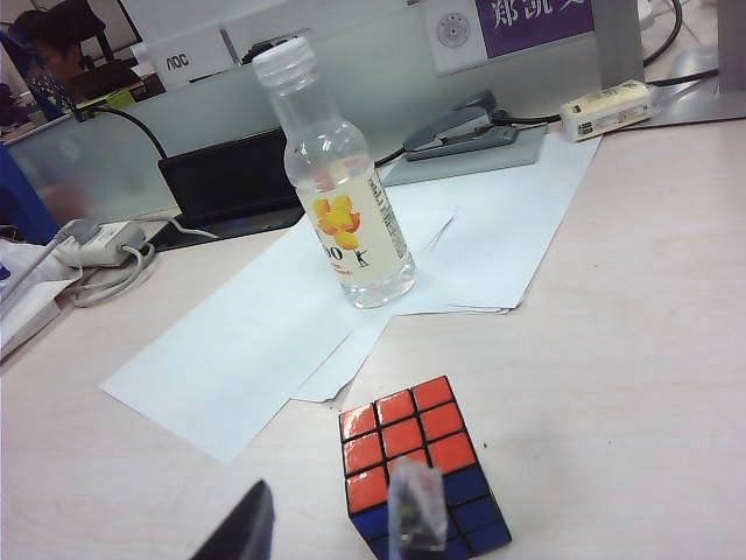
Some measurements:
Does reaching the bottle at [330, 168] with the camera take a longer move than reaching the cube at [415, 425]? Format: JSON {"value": "yes"}
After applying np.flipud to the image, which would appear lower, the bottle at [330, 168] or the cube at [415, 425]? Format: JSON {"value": "the bottle"}
